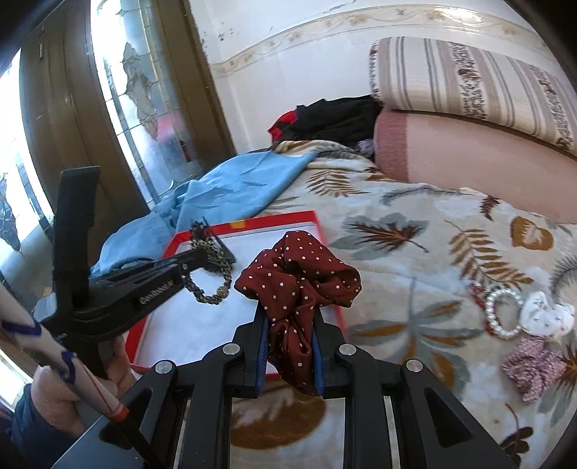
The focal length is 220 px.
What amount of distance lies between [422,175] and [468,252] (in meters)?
0.295

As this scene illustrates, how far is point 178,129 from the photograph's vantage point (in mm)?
903

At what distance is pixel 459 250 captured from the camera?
258mm

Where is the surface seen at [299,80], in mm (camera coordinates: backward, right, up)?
(-768, 65, 741)

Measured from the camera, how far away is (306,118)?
28.01 inches

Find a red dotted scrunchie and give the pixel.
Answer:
(299, 279)

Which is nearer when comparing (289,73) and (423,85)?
(423,85)

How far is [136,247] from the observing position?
355mm

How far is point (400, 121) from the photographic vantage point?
0.451m

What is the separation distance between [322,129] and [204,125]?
693 millimetres

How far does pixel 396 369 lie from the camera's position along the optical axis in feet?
0.216

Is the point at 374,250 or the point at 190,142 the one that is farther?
the point at 190,142

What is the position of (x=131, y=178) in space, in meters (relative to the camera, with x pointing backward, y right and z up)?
(-0.791, -0.693, 0.320)

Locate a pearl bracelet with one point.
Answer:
[501,312]

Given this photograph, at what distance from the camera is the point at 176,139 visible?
91.7 cm

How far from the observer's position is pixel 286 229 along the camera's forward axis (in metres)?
0.385

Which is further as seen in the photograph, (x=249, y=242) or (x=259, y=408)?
(x=249, y=242)

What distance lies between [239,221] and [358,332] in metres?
0.267

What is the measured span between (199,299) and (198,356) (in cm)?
7.8
